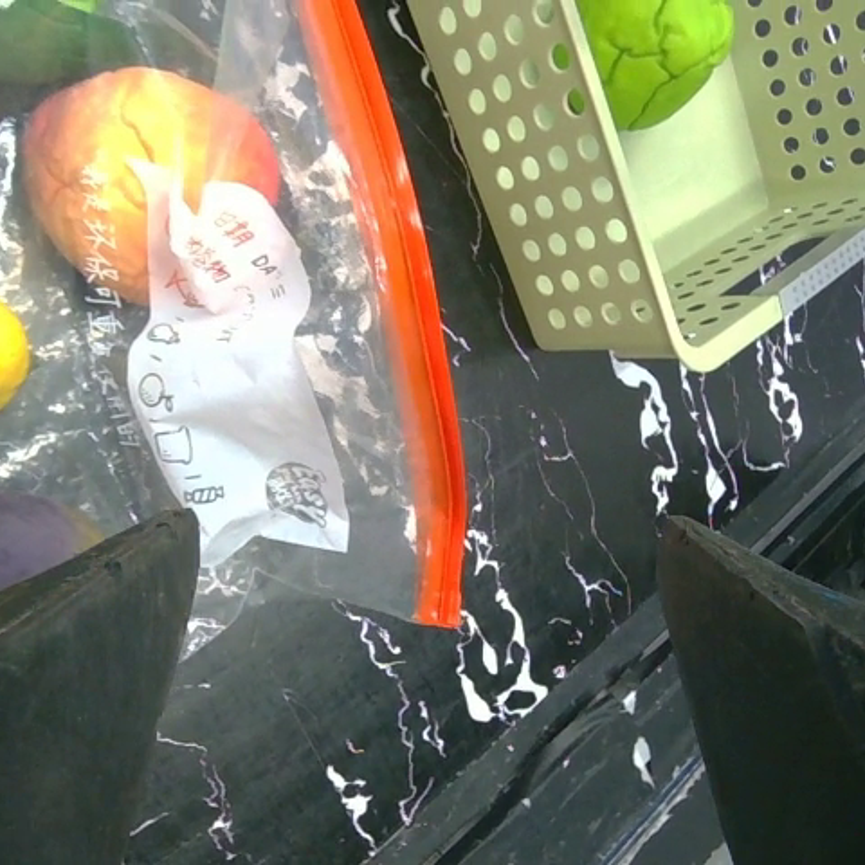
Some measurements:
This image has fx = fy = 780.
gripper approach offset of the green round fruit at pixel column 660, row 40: 0.221 metres.
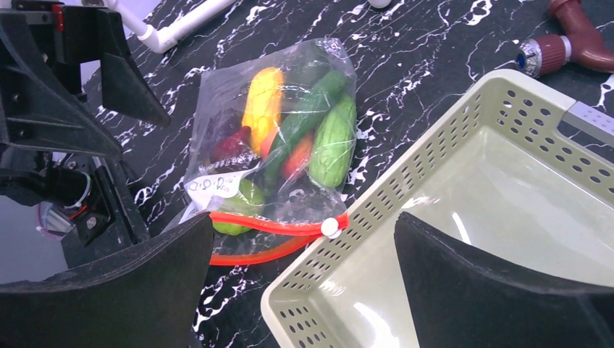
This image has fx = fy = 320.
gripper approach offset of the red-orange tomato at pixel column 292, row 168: 0.142 metres.
